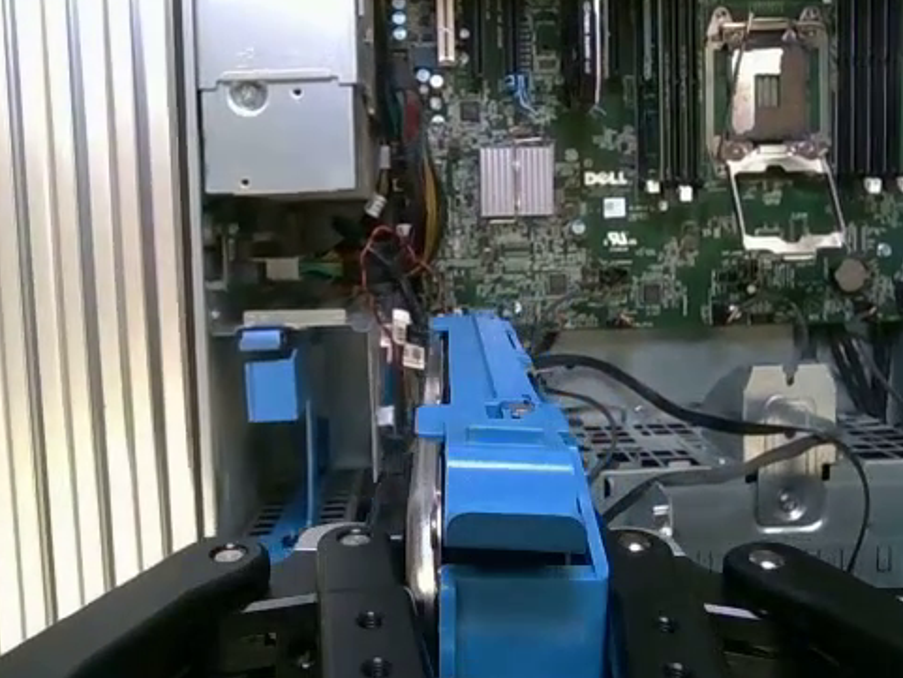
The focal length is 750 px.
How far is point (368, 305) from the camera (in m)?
0.37
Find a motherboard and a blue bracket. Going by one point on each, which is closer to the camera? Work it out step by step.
Motherboard: pixel (695, 164), depth ≈ 45.4 cm
Blue bracket: pixel (524, 571), depth ≈ 10.0 cm
Compare the depths: 10.0 < 45.4
Answer: blue bracket
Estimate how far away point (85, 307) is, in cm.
48.5
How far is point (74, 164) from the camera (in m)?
0.48
